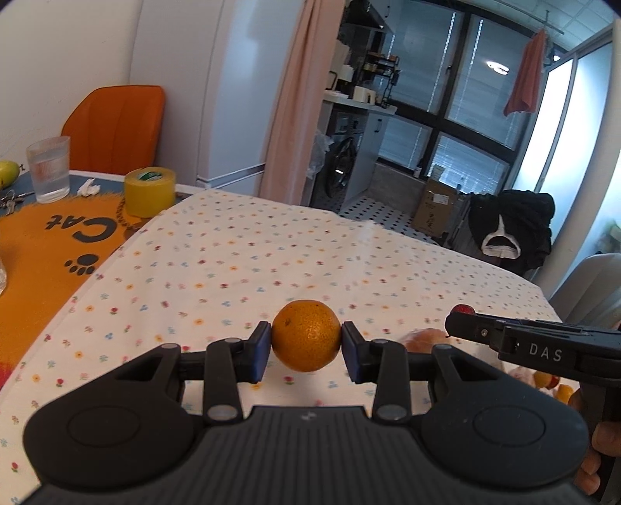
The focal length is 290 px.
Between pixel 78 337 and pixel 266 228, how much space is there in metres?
0.28

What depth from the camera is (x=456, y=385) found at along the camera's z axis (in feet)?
0.22

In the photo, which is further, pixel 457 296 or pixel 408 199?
pixel 408 199

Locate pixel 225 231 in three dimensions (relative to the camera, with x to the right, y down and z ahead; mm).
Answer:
(-107, -37, 366)

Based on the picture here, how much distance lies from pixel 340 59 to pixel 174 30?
100.3 centimetres

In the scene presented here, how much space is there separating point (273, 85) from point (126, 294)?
0.95m

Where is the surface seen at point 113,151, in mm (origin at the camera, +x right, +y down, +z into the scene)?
(-655, -365, 767)

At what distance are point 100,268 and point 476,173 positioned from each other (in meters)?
2.87

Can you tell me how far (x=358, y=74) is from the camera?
2.27 meters

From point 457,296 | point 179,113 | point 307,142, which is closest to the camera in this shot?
point 457,296

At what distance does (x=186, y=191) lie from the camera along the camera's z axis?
44.6cm

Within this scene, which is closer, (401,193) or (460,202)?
(460,202)

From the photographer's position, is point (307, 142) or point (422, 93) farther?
point (422, 93)

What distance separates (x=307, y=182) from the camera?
1.53 meters

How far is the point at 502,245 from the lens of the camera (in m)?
1.01

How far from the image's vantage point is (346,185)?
2.11 meters

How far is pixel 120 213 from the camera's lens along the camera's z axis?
35.0 cm

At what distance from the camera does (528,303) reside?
0.40 m

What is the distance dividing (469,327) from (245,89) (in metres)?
0.93

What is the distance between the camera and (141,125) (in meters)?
0.73

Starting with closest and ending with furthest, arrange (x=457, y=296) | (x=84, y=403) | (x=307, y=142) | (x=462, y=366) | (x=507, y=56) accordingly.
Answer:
(x=84, y=403)
(x=462, y=366)
(x=457, y=296)
(x=307, y=142)
(x=507, y=56)

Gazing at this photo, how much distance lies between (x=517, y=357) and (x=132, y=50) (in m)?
1.36

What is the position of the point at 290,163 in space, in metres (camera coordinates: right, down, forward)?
(-0.070, -0.399, 1.152)
